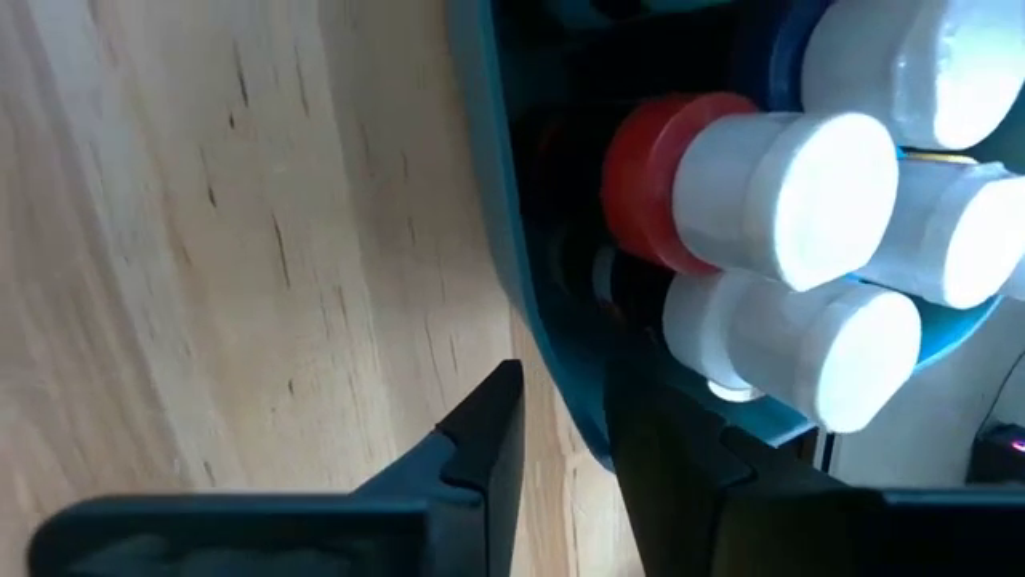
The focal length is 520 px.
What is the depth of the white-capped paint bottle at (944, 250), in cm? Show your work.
Physical span ≈ 2.4 cm
Opposite edges: (928, 299), (974, 164)
Span in pixels = √((974 - 928)² + (299 - 164)²) = 143 px
Distance = focal length · physical span / span in pixels = 520 · 2.4 / 143 = 8.7 cm
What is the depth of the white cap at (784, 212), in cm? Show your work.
Physical span ≈ 2.4 cm
Opposite edges: (783, 280), (787, 112)
Span in pixels = √((787 - 783)² + (280 - 112)²) = 168 px
Distance = focal length · physical span / span in pixels = 520 · 2.4 / 168 = 7.4 cm
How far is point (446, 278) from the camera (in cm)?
16.1
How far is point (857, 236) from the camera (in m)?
0.07
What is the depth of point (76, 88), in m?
0.11
